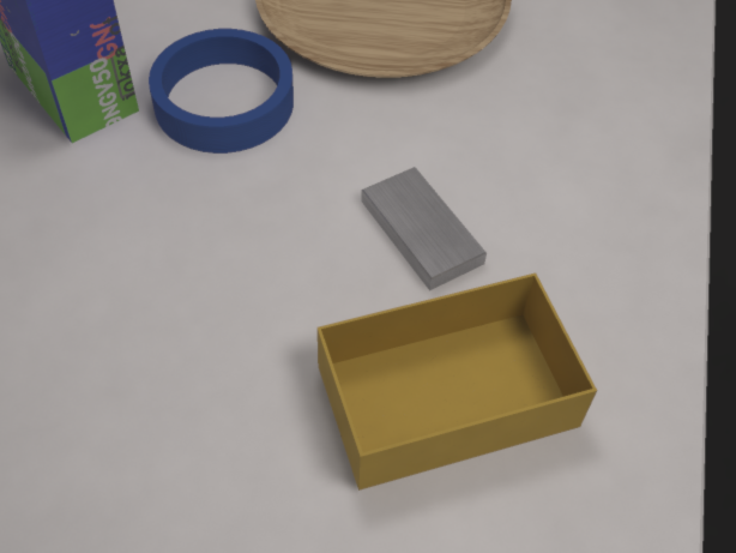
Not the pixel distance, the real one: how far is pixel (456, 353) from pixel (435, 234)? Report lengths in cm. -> 7.5
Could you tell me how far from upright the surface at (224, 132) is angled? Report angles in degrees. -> 1
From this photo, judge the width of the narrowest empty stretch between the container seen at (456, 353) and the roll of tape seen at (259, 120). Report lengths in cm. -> 16.6
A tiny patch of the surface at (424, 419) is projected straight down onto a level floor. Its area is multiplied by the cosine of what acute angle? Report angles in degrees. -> 0
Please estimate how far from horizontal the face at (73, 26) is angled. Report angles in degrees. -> 90
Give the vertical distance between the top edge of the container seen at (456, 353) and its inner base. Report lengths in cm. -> 3.7
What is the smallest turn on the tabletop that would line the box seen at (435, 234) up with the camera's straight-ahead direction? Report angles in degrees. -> 33
